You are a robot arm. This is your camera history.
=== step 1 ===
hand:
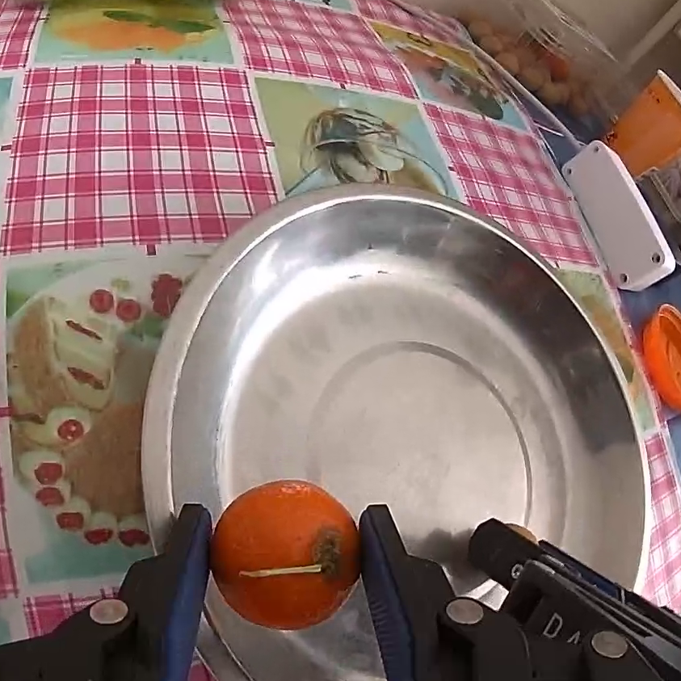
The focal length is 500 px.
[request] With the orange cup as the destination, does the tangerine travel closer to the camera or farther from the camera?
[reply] farther
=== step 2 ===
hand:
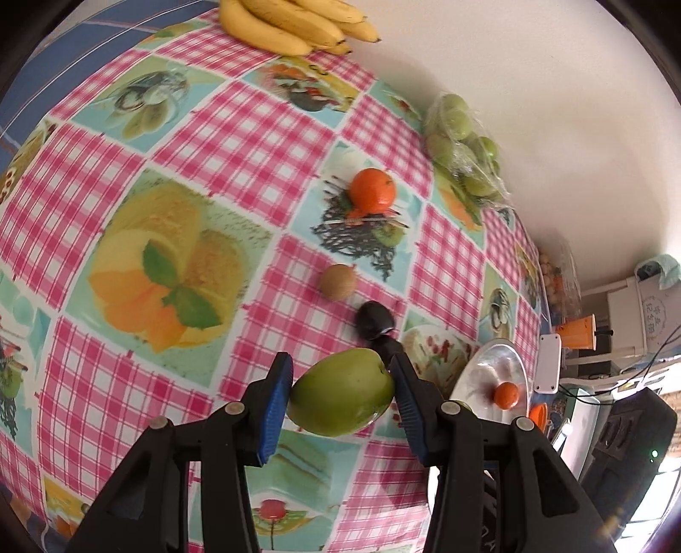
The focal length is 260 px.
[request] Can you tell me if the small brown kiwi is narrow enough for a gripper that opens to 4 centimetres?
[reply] yes
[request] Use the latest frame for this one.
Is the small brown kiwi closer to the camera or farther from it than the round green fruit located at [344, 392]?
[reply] farther
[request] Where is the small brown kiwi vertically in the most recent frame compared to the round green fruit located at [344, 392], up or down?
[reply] up
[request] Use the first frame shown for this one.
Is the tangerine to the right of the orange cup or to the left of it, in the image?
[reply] left
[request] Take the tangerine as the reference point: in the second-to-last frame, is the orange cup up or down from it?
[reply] up
